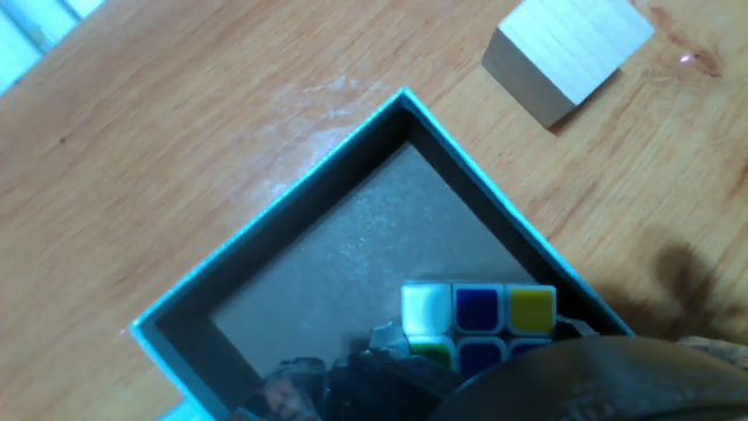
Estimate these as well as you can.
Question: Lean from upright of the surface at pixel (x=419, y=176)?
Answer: 88 degrees.

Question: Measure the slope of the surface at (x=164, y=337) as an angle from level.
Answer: 88 degrees.

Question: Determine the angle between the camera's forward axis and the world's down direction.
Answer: 4 degrees.

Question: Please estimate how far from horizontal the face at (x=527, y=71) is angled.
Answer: 89 degrees.

